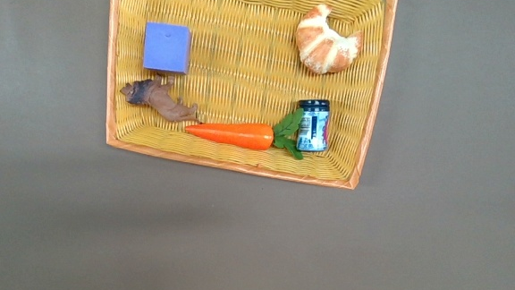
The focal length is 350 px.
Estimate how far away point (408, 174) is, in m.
0.580
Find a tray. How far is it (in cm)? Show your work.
Pixel: (373, 88)
Opposite edges: (108, 46), (381, 88)
Size in pixels = sqrt((381 - 108)^2 + (88 - 46)^2) = 276 px
Real size: about 38.9 cm
Distance = focal length * real size / size in pixels = 350 * 38.9 / 276 = 49.3 cm
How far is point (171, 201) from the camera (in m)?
0.608
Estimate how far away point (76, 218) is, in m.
0.623
